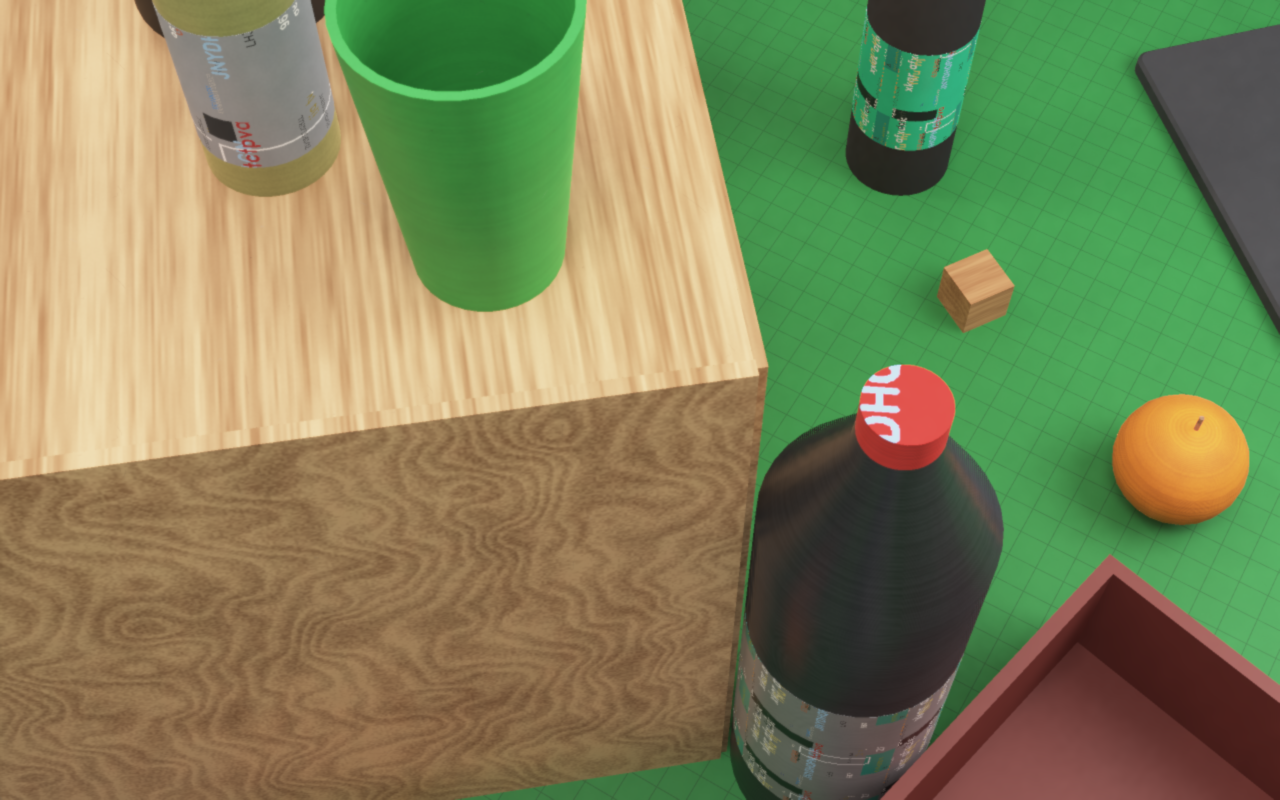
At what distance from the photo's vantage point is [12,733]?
65.6 cm

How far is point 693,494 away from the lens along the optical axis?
58.0 cm

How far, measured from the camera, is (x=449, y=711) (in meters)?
0.706

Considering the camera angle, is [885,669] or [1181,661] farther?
[1181,661]

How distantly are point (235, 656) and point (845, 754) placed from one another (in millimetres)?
243

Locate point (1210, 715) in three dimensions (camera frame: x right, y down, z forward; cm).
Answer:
(26.1, 14.4, 78.5)

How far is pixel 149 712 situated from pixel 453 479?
0.646 ft

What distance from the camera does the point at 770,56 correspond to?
3.407 ft

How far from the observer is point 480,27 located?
1.647 ft

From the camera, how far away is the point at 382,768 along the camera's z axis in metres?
0.748

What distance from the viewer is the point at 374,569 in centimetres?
58.9

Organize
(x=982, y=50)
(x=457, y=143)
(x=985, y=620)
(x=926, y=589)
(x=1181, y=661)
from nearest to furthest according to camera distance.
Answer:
(x=457, y=143) → (x=926, y=589) → (x=1181, y=661) → (x=985, y=620) → (x=982, y=50)

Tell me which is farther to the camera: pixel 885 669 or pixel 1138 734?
pixel 1138 734

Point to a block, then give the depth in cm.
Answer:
(975,291), 91.3 cm

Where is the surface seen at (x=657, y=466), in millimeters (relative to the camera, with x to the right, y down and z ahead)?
(6, 22, 559)

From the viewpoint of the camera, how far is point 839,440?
0.573m

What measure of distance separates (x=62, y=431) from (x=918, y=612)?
28.4cm

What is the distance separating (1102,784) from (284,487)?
44.4cm
